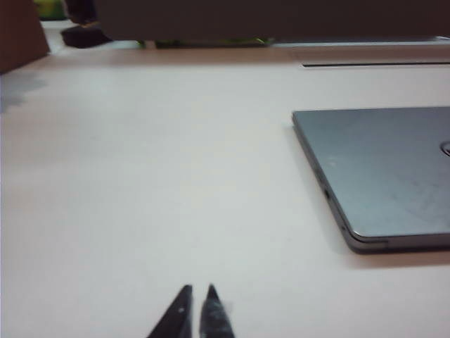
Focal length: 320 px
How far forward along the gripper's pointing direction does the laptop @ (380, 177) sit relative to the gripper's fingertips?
0.209 m or so.
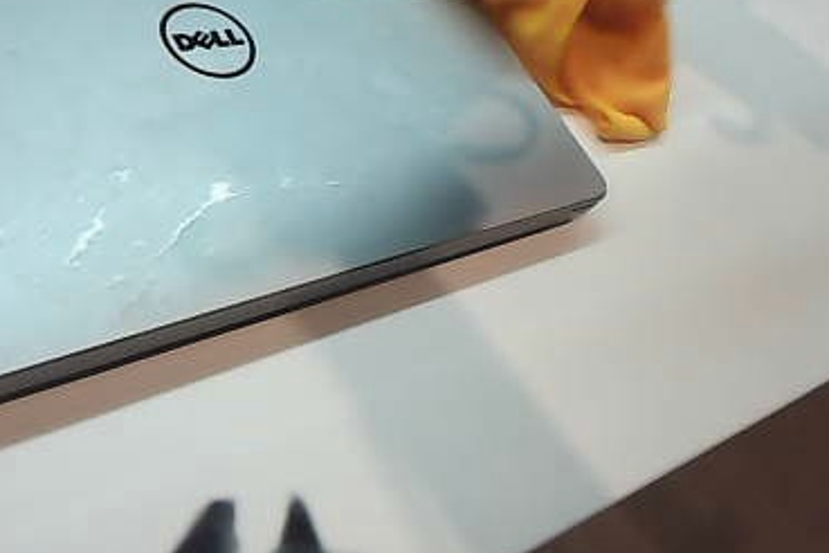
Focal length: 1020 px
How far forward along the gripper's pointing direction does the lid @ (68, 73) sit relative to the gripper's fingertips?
0.270 m or so.
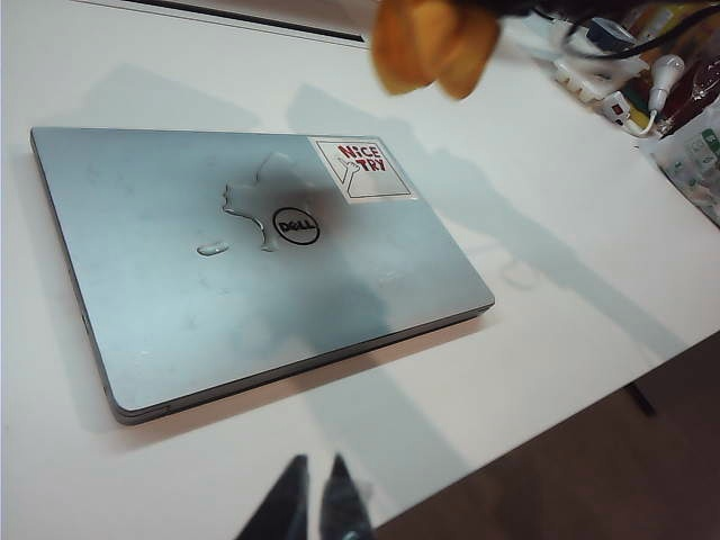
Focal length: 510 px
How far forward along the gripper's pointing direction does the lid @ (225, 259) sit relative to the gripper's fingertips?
0.256 m or so.
